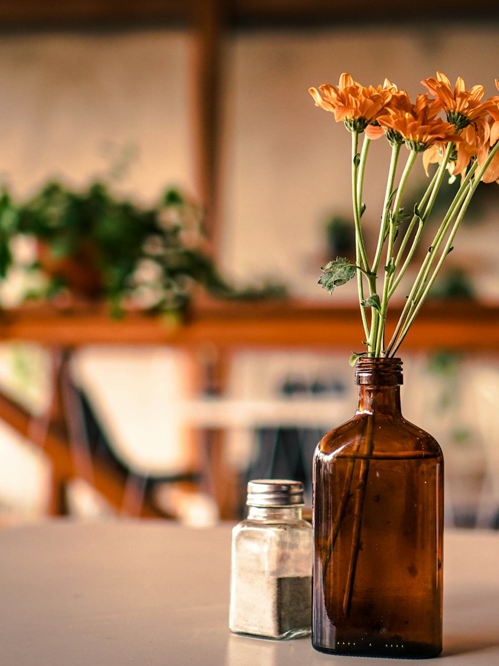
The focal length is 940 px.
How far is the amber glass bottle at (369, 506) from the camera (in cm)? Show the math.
Endpoints: (377, 357), (377, 656)
Physical size ~ 21.6 cm
Size in pixels = 656 - 357 = 299 px
Depth = focal length * physical size / size in pixels = 940 * 21.6 / 299 = 67.9 cm
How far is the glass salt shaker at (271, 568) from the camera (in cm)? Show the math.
Endpoints: (275, 479), (272, 638)
Physical size ~ 12.4 cm
Size in pixels = sqrt((275 - 272)**2 + (638 - 479)**2) = 159 px
Depth = focal length * physical size / size in pixels = 940 * 12.4 / 159 = 73.3 cm
